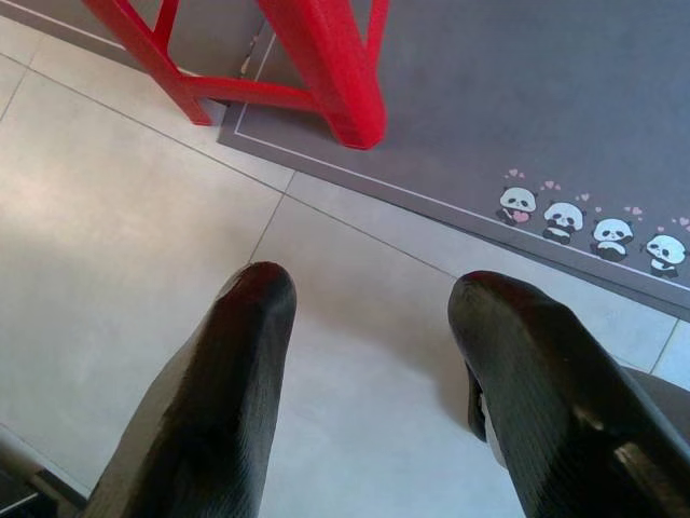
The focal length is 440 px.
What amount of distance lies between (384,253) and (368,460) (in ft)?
0.97

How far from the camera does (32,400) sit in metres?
0.75

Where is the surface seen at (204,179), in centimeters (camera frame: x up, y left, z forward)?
(12.9, 23.7, 71.9)

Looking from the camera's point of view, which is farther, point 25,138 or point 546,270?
point 25,138

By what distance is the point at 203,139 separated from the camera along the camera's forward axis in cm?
72.6

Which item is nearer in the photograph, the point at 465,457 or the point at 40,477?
the point at 465,457

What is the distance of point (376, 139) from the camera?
2.109 feet

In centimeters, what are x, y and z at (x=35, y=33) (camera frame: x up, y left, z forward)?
(42.4, 59.4, 82.5)

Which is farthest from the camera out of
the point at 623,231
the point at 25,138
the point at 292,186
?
the point at 25,138

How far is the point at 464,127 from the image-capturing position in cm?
63.0

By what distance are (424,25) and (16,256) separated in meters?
0.81

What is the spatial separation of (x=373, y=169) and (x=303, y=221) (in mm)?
132

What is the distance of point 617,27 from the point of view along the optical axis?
1.987ft

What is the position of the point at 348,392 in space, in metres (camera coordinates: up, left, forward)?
(-0.195, 0.000, 0.636)

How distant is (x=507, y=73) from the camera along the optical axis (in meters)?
0.63

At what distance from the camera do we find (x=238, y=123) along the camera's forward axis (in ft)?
2.32

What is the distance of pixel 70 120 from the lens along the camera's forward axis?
0.79m

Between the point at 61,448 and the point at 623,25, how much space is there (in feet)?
3.56

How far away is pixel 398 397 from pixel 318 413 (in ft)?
0.40

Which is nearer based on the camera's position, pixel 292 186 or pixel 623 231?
pixel 623 231

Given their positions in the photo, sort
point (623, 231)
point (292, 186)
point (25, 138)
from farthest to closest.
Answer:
point (25, 138)
point (292, 186)
point (623, 231)

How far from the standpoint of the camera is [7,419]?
75.7 cm

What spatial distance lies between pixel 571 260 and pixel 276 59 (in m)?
0.53
